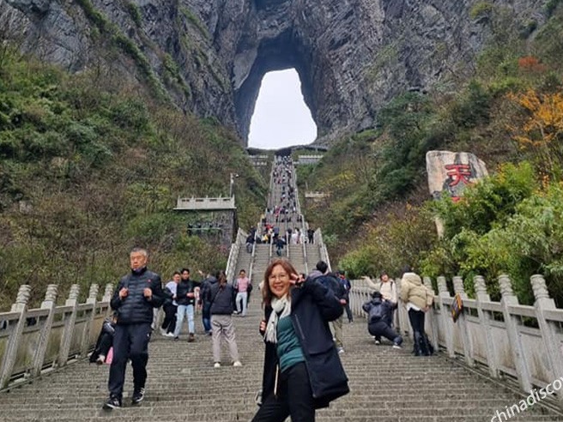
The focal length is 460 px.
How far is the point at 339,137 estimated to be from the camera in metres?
60.3

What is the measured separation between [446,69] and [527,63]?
17497mm

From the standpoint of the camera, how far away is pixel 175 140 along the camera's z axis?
3217 centimetres

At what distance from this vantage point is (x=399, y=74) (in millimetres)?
49758

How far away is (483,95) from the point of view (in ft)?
75.7

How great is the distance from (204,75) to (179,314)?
49.4m

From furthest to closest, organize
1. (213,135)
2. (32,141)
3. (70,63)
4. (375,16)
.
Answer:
(375,16)
(213,135)
(70,63)
(32,141)

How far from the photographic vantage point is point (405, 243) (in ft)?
40.0

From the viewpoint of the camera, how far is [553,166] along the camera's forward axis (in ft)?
31.9

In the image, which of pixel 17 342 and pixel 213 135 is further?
pixel 213 135

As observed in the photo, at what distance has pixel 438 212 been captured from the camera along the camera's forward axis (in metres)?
9.45

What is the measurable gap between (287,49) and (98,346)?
7259 centimetres

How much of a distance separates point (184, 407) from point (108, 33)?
123 feet

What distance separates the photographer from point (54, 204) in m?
16.4

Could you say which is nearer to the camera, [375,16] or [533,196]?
[533,196]

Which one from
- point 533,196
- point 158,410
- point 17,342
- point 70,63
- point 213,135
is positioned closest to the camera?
point 158,410

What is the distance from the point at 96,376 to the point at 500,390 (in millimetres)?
4662

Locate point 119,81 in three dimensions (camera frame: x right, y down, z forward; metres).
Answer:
(-11.49, -9.19, 33.11)

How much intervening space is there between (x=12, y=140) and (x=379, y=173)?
760 inches

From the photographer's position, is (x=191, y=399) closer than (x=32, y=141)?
Yes

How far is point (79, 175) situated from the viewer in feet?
70.4

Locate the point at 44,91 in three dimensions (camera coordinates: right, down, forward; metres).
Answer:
(-12.71, -6.42, 25.07)

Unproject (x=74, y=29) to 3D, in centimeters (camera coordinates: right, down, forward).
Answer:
(-1439, -1262, 3245)
